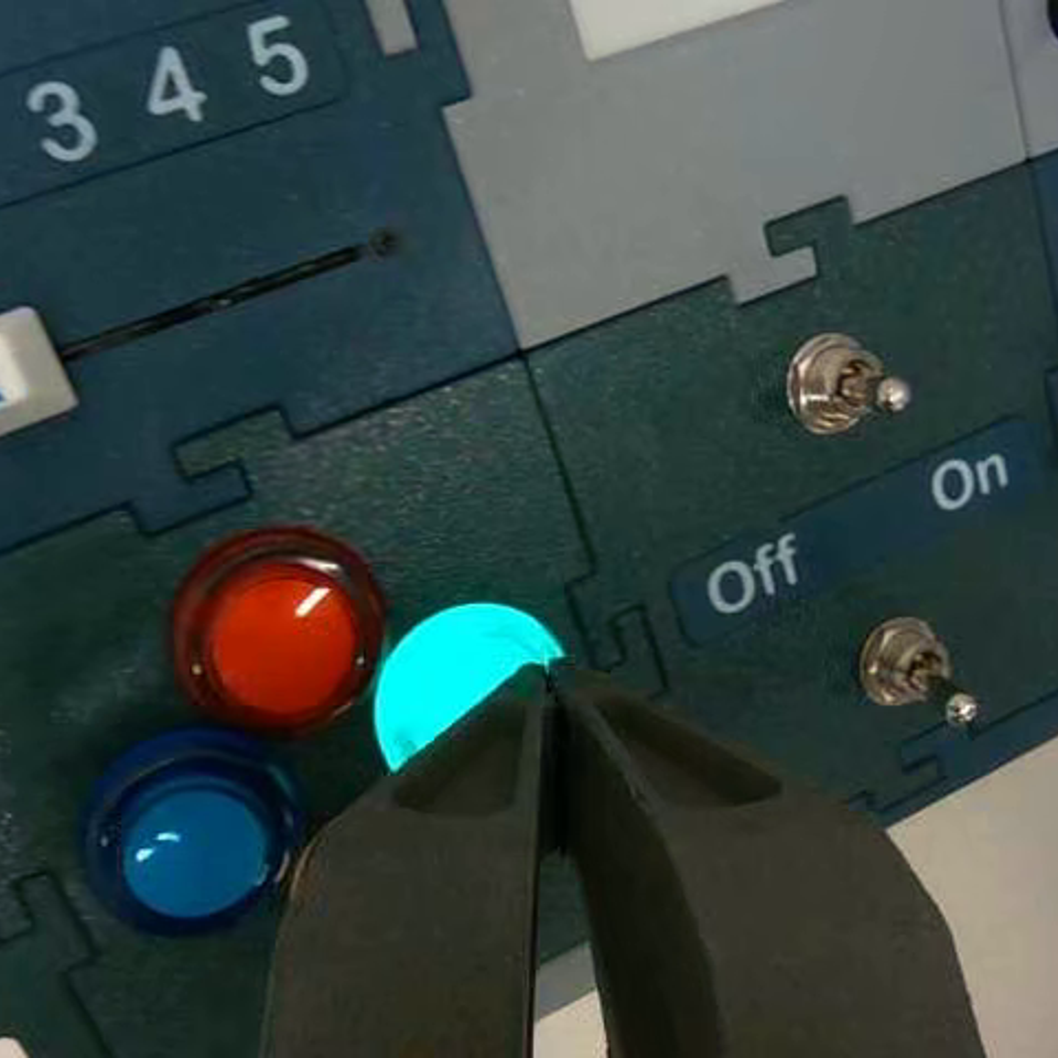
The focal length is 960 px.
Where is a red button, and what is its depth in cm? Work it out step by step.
Location: (276, 600)
Endpoints: (175, 631), (380, 631)
Size in pixels = 380 - 175 = 205 px
Real size ≈ 2.9 cm
Distance from the camera = focal length · real size / size in pixels = 960 · 2.9 / 205 = 13.6 cm
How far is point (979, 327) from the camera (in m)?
0.169
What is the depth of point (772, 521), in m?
0.164
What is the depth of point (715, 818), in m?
0.084
